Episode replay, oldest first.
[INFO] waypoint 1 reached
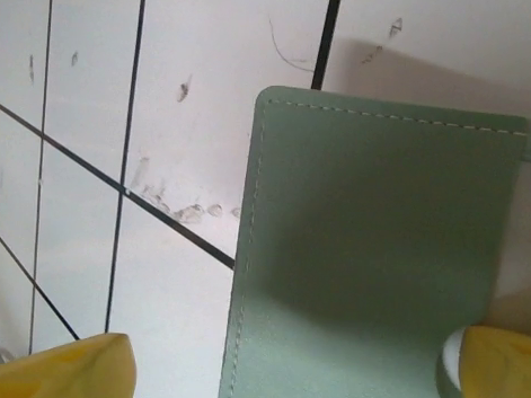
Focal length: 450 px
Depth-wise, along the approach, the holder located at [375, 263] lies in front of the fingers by 0.8 cm.
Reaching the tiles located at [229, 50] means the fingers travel 2.1 cm left, 4.8 cm up and 8.5 cm forward.
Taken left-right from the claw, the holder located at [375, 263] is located 1.7 cm right.
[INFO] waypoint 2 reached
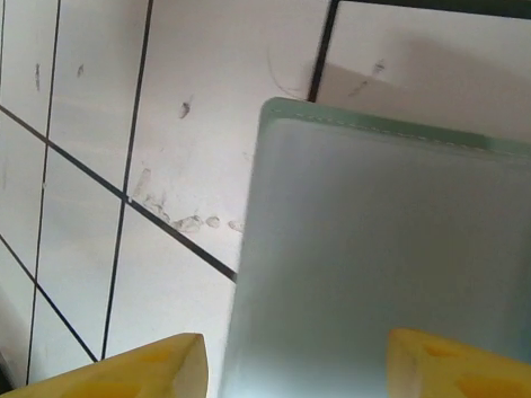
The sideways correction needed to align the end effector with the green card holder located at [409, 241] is 2.8 cm right.
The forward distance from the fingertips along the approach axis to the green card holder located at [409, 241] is 2.2 cm.
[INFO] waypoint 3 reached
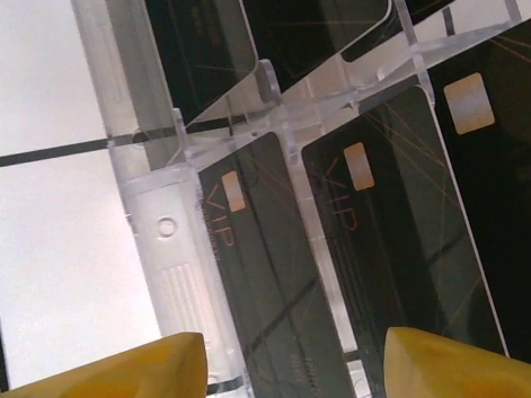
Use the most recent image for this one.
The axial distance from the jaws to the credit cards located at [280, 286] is 3.0 cm.
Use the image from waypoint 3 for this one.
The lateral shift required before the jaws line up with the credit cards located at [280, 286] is 0.3 cm left.
